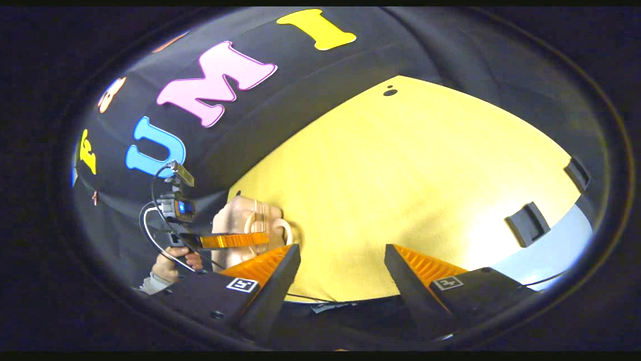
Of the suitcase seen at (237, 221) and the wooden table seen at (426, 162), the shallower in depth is the wooden table.
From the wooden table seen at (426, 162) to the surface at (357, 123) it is 272 mm.
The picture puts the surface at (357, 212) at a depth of 347 mm.
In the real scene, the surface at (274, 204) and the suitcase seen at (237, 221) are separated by 196 mm, point to point.
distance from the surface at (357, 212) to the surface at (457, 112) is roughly 408 mm
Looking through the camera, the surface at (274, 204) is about 552 mm away.
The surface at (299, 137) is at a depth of 682 mm.
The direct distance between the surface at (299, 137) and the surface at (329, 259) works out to 540 mm.
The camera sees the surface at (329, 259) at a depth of 326 mm.
